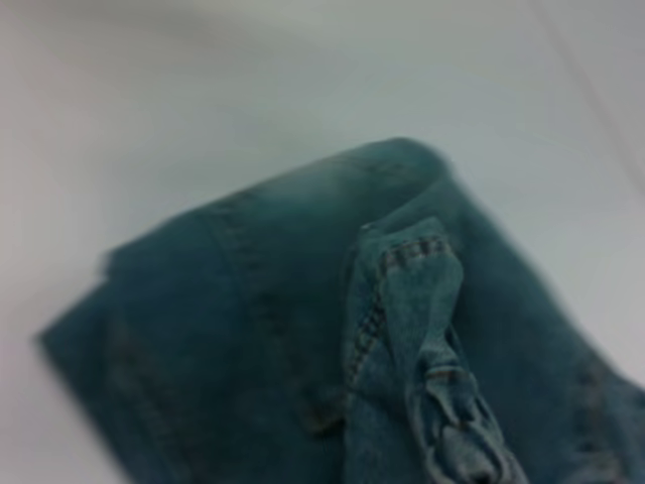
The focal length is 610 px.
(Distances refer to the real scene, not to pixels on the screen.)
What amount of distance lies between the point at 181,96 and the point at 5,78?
0.09 meters

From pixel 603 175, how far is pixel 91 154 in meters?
0.36

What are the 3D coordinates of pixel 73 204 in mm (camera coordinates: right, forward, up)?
(-127, 305, 19)

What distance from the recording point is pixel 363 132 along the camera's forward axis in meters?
0.40

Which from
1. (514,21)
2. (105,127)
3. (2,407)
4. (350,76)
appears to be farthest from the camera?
(514,21)

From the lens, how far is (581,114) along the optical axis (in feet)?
1.64

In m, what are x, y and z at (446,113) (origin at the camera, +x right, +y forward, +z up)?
(0.086, 0.445, 0.095)

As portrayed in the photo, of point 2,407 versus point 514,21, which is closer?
point 2,407

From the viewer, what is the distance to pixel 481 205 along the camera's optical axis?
39.9 cm

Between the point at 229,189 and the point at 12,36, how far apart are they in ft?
0.52

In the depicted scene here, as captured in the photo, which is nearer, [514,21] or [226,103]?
[226,103]

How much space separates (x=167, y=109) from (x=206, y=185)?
59 millimetres

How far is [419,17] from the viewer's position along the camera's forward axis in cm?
50.9

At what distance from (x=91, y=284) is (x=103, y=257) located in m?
0.02

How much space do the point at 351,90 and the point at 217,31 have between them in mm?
99

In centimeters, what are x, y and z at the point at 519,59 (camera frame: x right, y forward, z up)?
(16.1, 52.1, 15.5)

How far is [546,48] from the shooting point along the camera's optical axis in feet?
1.79

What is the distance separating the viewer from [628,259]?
1.355ft

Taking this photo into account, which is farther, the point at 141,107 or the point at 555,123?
the point at 555,123

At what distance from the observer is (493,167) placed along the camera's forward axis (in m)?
0.42

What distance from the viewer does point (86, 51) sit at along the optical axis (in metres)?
0.37

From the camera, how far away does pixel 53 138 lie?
32.4 cm

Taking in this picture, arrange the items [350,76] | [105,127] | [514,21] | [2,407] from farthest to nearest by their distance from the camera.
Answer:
[514,21] → [350,76] → [105,127] → [2,407]
